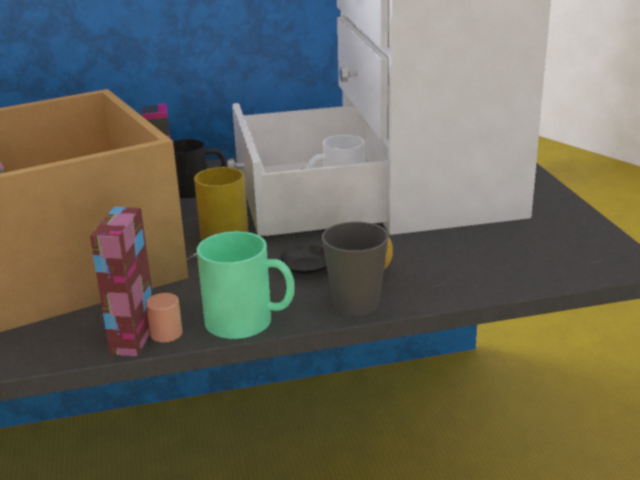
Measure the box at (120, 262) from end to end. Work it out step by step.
Physical span ≈ 19.2 cm
Edges: (113, 208), (134, 355)
Apparent span = √((134 − 113)² + (355 − 208)²) = 148 px
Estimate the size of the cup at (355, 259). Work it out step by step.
Physical span ≈ 13.2 cm
Edges: (355, 221), (355, 315)
Apparent span = 315 − 221 = 94 px
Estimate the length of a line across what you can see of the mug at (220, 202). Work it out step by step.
Physical span ≈ 7.6 cm
Edges: (197, 205), (245, 200)
Apparent span = √((245 − 197)² + (205 − 200)²) = 48 px
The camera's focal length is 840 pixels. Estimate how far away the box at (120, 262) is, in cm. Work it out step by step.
Depth = focal length × physical span ÷ apparent span = 840 × 19.2 ÷ 148 = 109.0 cm
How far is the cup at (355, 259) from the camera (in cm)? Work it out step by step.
Depth = focal length × physical span ÷ apparent span = 840 × 13.2 ÷ 94 = 118.0 cm
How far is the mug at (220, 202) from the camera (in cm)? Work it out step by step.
Depth = focal length × physical span ÷ apparent span = 840 × 7.6 ÷ 48 = 133.0 cm
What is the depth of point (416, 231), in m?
1.397
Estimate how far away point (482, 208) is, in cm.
140.3
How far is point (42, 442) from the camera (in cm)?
187.2
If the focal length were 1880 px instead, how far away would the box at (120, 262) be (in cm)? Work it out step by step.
Depth = focal length × physical span ÷ apparent span = 1880 × 19.2 ÷ 148 = 243.9 cm
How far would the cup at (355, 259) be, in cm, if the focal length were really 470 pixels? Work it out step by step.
Depth = focal length × physical span ÷ apparent span = 470 × 13.2 ÷ 94 = 66.0 cm
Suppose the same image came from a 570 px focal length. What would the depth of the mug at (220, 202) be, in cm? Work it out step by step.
Depth = focal length × physical span ÷ apparent span = 570 × 7.6 ÷ 48 = 90.2 cm
